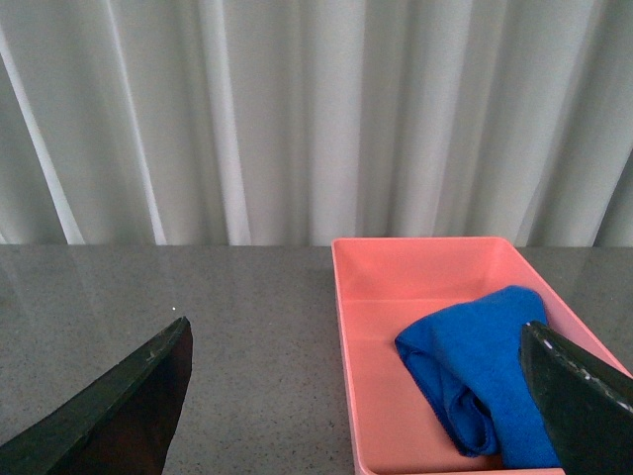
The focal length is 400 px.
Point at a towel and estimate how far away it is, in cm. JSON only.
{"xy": [458, 351], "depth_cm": 39.5}
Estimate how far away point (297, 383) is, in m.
0.447
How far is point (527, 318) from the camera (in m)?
0.422
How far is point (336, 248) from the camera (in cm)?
54.2
